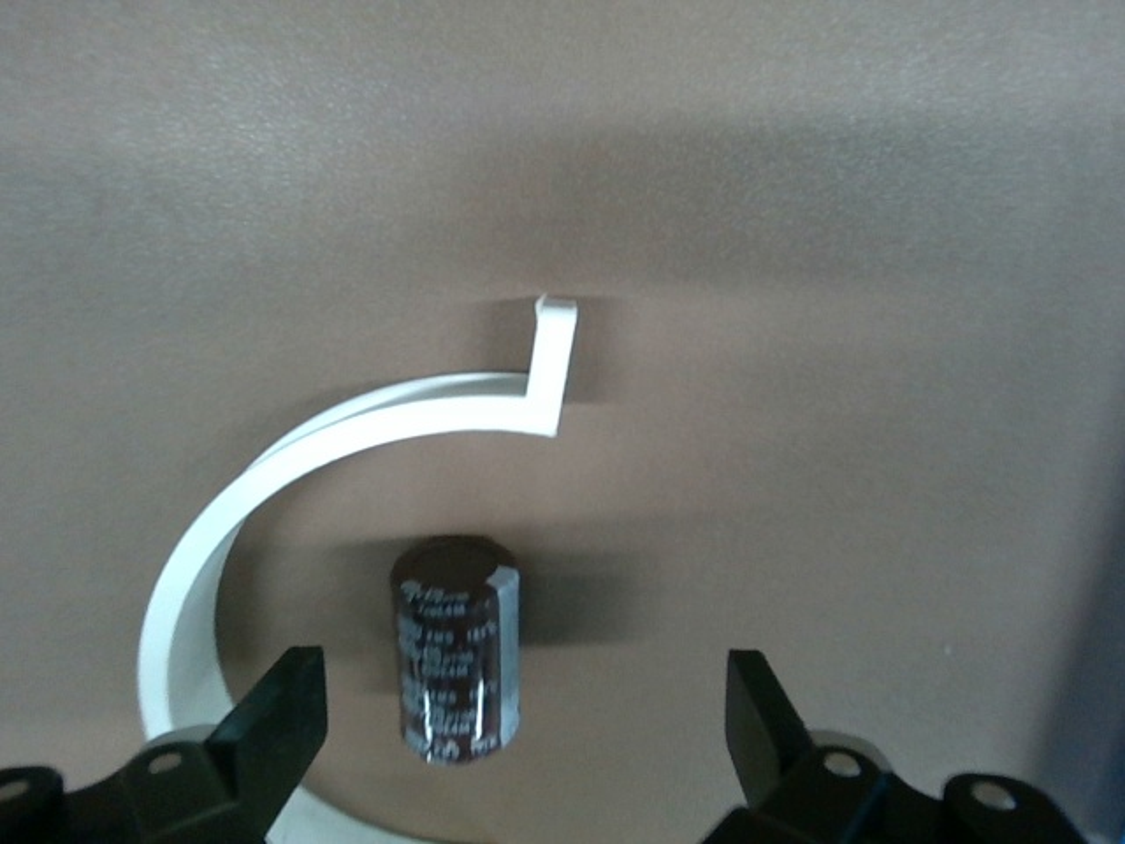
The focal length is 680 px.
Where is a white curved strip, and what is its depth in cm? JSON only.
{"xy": [266, 484], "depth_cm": 13.9}
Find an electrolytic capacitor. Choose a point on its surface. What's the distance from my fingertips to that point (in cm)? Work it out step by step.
Where the fingertips would meet: at (525, 687), depth ~ 16.4 cm
Electrolytic capacitor: at (454, 653), depth ~ 15.1 cm
Ahead = object depth - fingertip depth = 15.1 - 16.4 = -1.3 cm
Right of the fingertips ~ -1.5 cm
Down from the fingertips ~ -1.3 cm
Total distance = sqrt(ahead**2 + right**2 + down**2) = sqrt((-1.3)**2 + (-1.5)**2 + (-1.3)**2) = 2.4 cm
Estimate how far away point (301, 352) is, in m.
0.155
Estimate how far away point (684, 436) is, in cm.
16.6
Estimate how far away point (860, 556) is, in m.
0.180
